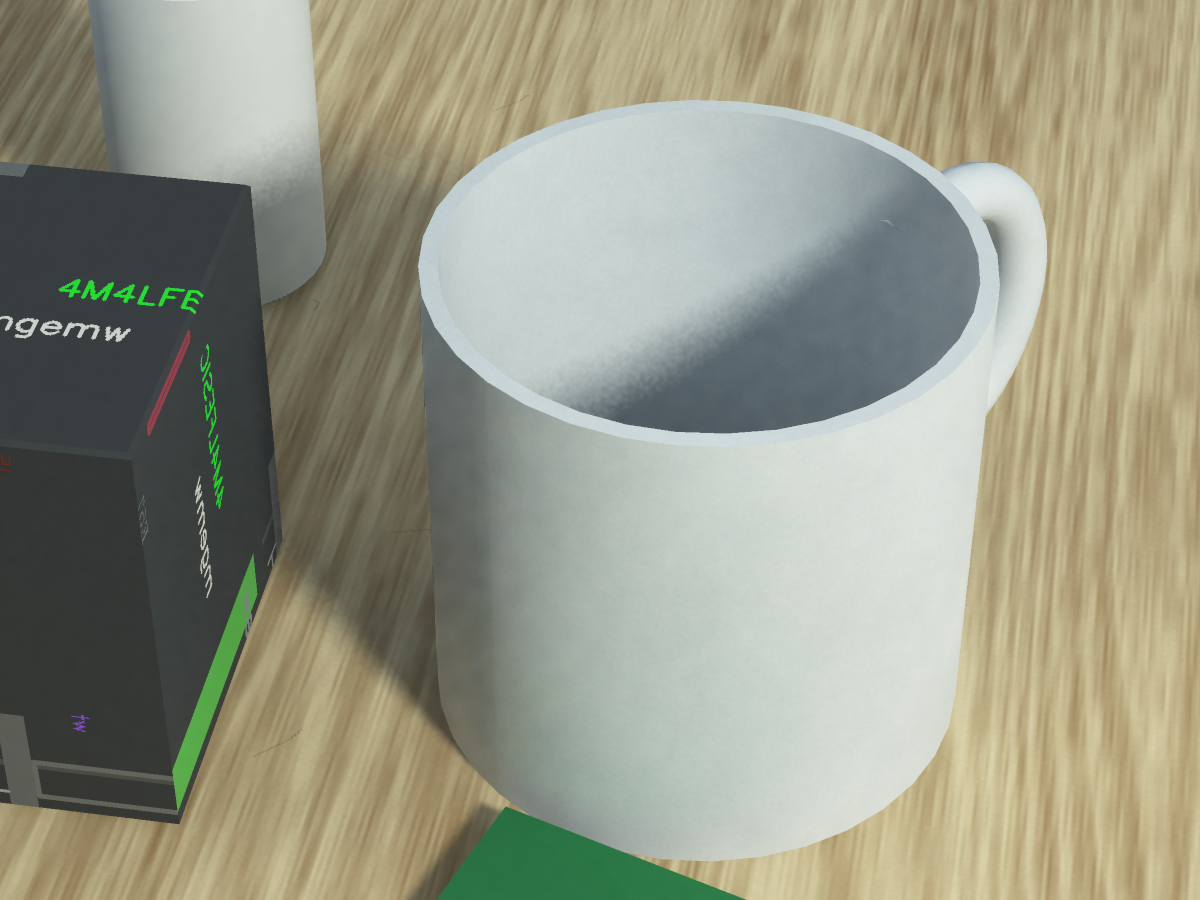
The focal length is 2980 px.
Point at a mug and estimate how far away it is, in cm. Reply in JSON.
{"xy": [711, 562], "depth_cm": 44.4}
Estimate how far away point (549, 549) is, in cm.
45.2
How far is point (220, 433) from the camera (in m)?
0.492
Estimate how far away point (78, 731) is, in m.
0.481
